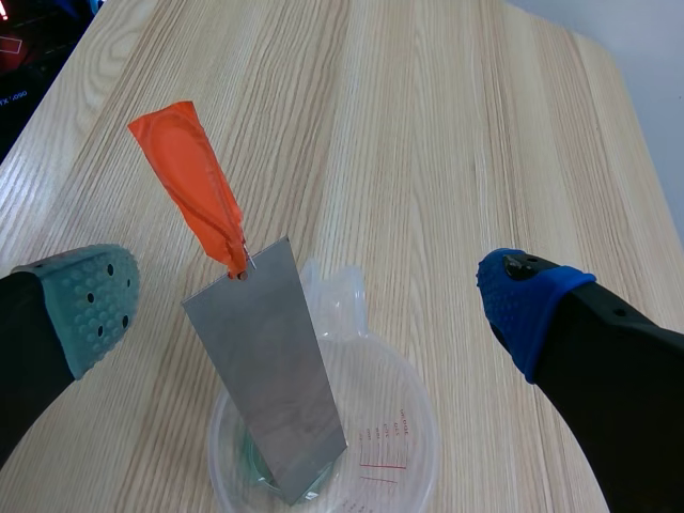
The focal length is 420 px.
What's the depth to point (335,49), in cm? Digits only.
40.2
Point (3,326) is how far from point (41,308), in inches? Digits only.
0.3
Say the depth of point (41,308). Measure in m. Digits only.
0.079
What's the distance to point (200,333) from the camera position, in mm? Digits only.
140
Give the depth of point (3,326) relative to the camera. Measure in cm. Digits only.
7.1
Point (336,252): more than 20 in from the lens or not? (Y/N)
N
